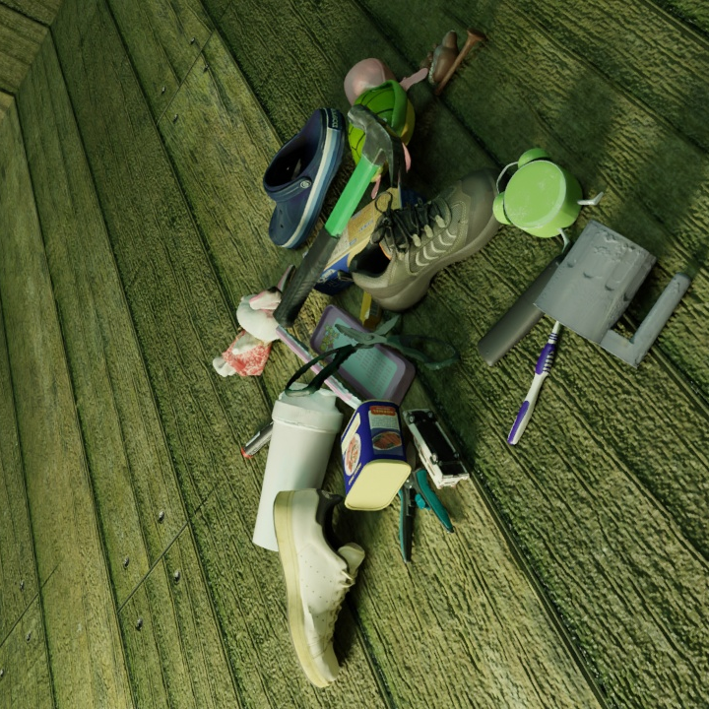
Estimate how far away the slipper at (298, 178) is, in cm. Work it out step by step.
Edge pixels: (329, 108), (273, 243)
Actual size parallel to the image plane ≈ 21.8 cm
Size in the image = √((329 − 273)² + (243 − 108)²) = 146 px
Focal length ≈ 900 px
Distance = focal length × actual size ÷ size in the image = 900 × 21.8 ÷ 146 = 134.4 cm
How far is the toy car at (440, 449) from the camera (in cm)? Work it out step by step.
Edge pixels: (411, 409), (454, 486)
Actual size parallel to the image plane ≈ 10.5 cm
Size in the image = √((454 − 411)² + (486 − 409)²) = 88 px
Distance = focal length × actual size ÷ size in the image = 900 × 10.5 ÷ 88 = 107.4 cm
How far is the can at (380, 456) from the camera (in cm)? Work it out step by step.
Edge pixels: (372, 401), (379, 510)
Actual size parallel to the image plane ≈ 13.4 cm
Size in the image = √((379 − 372)² + (510 − 401)²) = 109 px
Distance = focal length × actual size ÷ size in the image = 900 × 13.4 ÷ 109 = 110.6 cm
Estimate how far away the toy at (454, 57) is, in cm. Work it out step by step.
Edge pixels: (484, 34), (434, 93)
Actual size parallel to the image plane ≈ 10.4 cm
Size in the image = √((484 − 434)² + (93 − 34)²) = 77 px
Distance = focal length × actual size ÷ size in the image = 900 × 10.4 ÷ 77 = 121.6 cm
